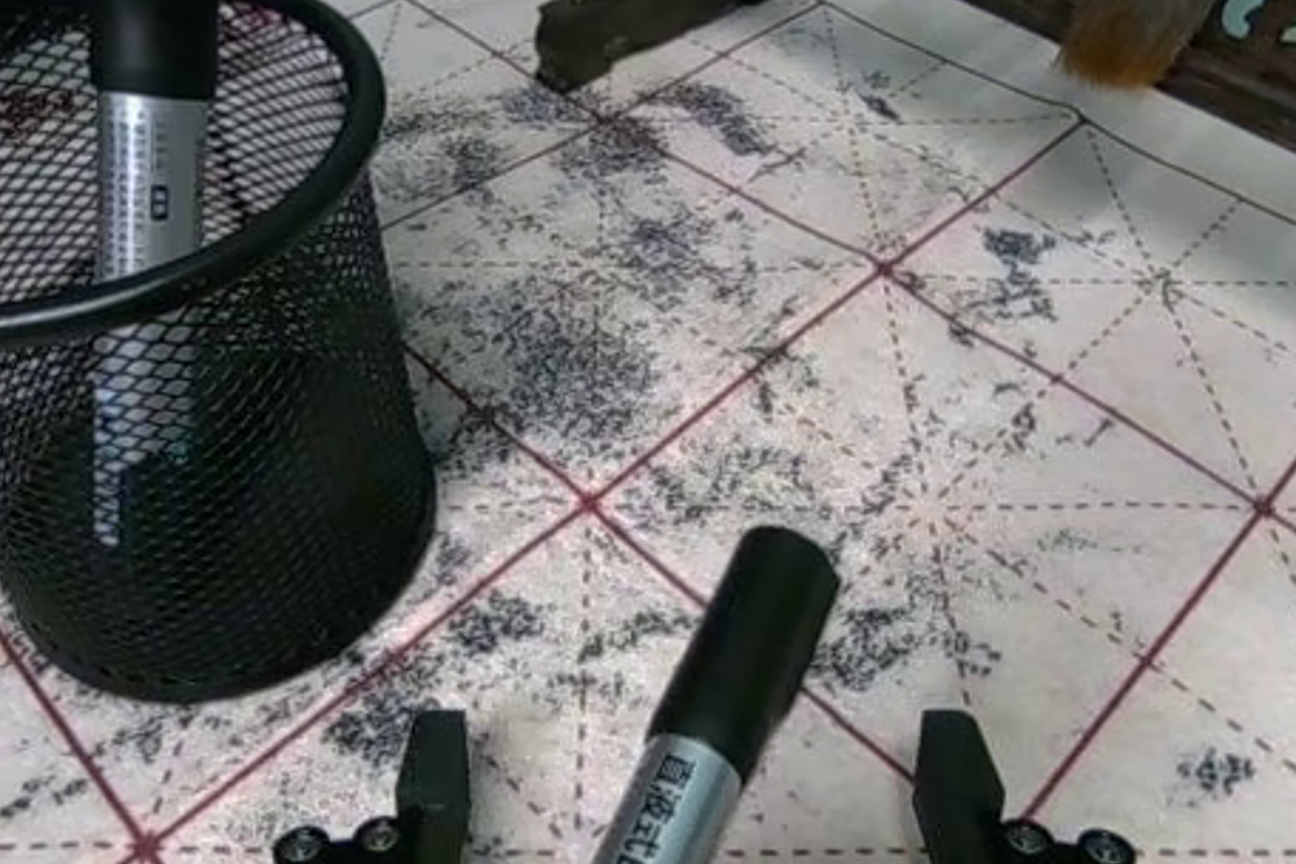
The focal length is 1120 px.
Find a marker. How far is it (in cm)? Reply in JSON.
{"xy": [734, 689], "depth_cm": 18.5}
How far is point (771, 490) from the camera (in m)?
0.23
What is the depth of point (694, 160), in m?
0.31
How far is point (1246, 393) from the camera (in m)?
0.25
